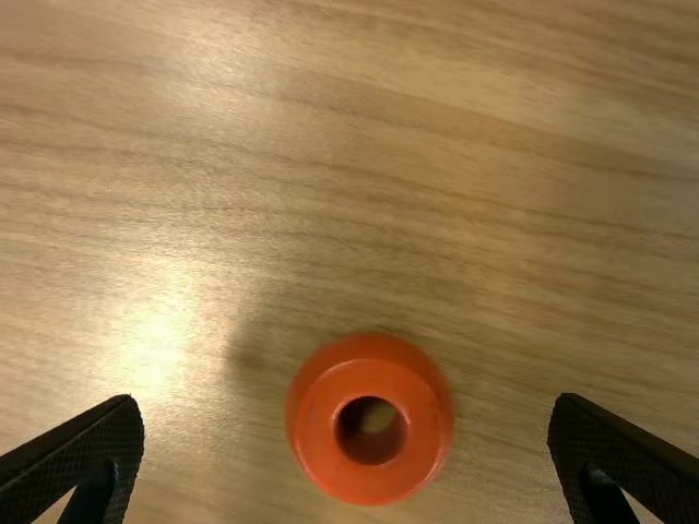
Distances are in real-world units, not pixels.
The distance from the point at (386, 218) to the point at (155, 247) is 7 cm.
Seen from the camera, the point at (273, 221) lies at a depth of 12 cm.
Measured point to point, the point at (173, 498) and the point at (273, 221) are 9 cm apart.
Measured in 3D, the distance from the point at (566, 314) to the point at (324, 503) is 9 cm.
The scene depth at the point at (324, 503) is 12 cm.
